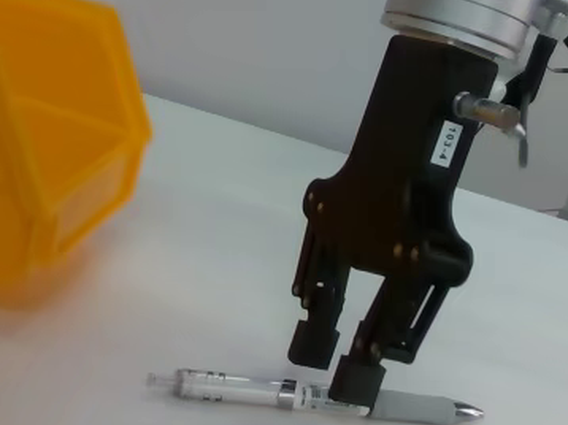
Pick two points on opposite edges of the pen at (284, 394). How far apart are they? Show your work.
Real span ≈ 14.8 cm
Endpoints: (146, 380), (482, 416)
Span in pixels = √((482 - 146)² + (416 - 380)²) = 338 px
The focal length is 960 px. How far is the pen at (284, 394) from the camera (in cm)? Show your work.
Distance = focal length × real span / span in pixels = 960 × 14.8 / 338 = 42.0 cm
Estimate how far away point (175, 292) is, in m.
0.478
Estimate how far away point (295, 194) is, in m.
0.661
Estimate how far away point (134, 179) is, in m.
0.502
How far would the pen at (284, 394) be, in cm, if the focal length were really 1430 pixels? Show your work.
Distance = focal length × real span / span in pixels = 1430 × 14.8 / 338 = 62.6 cm
